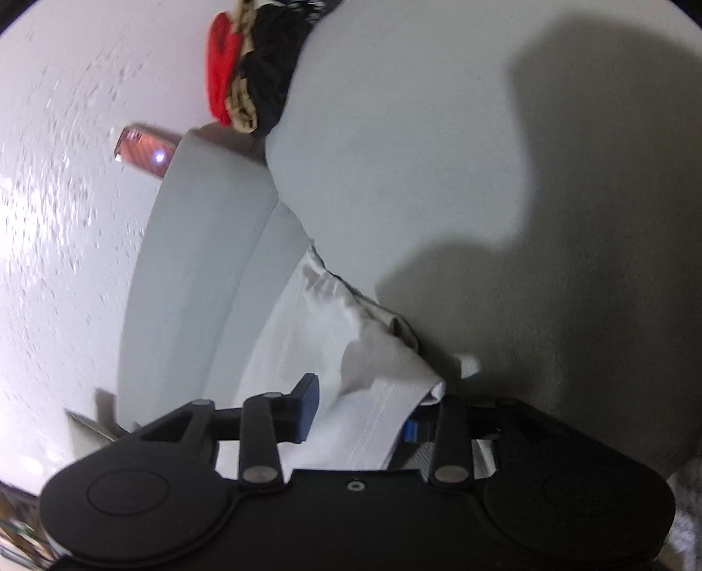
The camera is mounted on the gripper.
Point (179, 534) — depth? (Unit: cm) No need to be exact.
about 4 cm
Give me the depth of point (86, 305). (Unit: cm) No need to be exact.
about 67 cm
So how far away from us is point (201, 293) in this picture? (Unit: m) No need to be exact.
about 0.59 m
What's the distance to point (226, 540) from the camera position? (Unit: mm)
about 39 mm
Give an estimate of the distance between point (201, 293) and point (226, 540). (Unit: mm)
about 623 mm
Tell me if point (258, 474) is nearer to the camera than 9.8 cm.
yep
